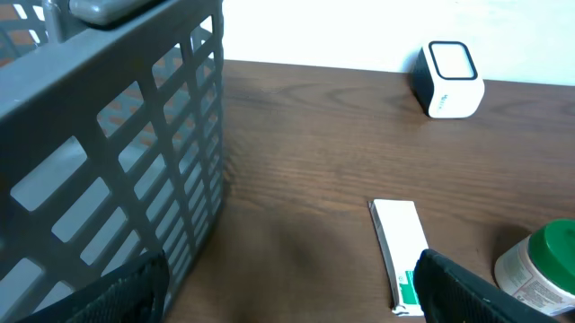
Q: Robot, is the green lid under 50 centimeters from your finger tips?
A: Yes
